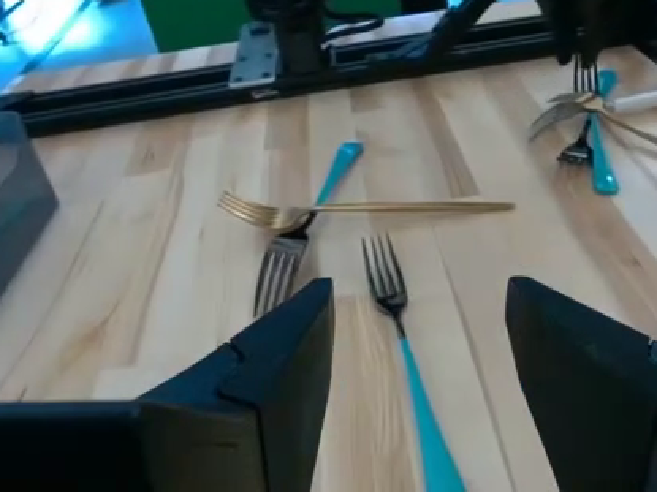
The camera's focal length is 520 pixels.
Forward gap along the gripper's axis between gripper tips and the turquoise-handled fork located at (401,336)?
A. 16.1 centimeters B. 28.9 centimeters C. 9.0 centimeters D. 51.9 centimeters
A
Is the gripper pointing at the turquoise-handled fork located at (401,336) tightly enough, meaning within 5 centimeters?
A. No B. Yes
A
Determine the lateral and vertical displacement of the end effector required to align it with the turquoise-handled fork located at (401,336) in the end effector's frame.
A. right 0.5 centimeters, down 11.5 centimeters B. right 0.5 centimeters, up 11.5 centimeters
A
